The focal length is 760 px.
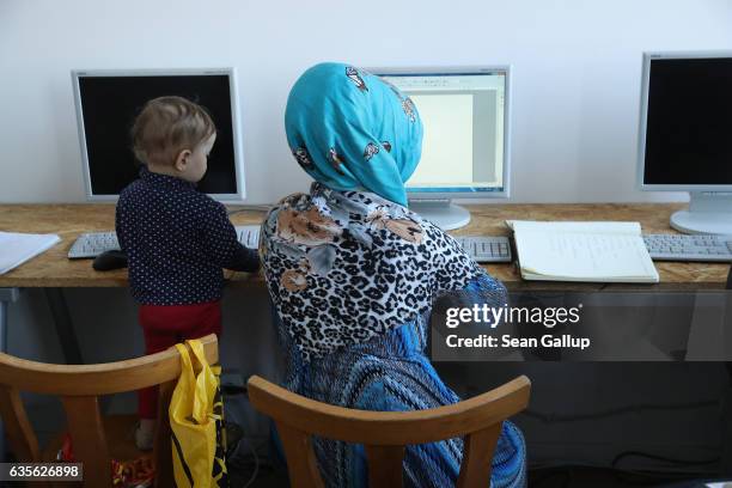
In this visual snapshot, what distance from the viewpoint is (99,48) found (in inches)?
82.8

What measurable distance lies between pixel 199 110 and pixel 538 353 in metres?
1.05

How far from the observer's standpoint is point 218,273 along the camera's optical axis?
5.38 ft

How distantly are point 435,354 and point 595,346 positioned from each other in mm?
563

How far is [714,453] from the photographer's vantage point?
2201 mm

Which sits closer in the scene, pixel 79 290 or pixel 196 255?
pixel 196 255

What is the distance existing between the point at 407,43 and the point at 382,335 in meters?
1.06

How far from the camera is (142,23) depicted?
2.07 meters

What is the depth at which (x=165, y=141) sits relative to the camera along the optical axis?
5.13ft

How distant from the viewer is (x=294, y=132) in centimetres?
132

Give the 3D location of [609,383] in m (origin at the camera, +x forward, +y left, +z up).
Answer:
(2.20, -0.71, -0.41)

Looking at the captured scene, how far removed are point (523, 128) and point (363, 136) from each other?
94 centimetres

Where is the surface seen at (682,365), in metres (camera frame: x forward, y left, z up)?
(2.18, -0.91, -0.35)

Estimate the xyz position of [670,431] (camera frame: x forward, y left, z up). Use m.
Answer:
(2.22, -0.89, -0.55)

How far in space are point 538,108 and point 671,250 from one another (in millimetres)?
578

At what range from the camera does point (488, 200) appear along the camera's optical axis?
7.04 feet

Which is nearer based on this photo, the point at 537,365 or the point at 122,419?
the point at 122,419

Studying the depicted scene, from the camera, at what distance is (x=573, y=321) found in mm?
1963

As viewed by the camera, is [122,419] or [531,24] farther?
[531,24]

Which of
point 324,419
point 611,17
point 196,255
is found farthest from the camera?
point 611,17

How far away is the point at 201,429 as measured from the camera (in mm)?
1295

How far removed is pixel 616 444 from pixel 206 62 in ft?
5.29

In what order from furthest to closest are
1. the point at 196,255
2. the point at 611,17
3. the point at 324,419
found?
the point at 611,17 → the point at 196,255 → the point at 324,419
